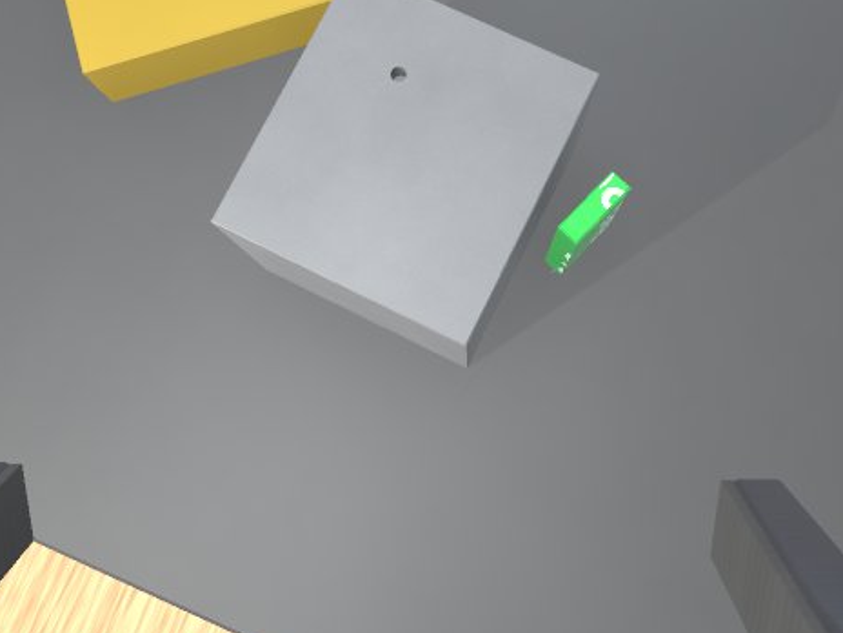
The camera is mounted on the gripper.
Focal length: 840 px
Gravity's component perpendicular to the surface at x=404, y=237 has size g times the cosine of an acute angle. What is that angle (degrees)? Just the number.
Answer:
0
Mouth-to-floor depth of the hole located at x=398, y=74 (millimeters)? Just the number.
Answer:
7
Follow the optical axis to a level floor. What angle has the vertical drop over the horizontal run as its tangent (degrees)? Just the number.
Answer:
81
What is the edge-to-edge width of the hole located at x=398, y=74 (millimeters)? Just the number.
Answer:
5
